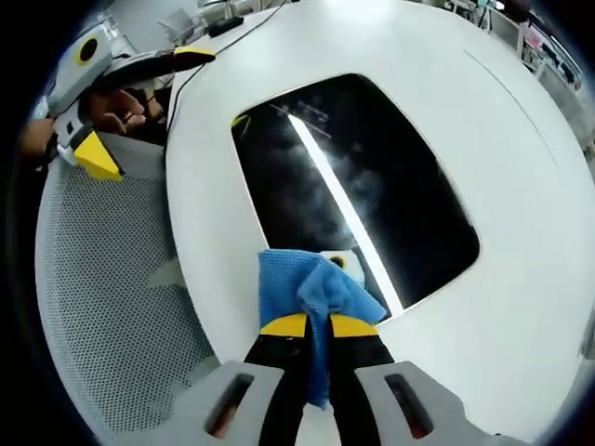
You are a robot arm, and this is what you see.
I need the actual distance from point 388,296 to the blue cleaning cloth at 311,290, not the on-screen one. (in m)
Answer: 0.057 m
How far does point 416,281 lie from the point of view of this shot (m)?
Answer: 0.124 m
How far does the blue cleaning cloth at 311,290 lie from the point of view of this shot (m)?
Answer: 0.109 m
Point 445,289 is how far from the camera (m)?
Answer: 0.122 m
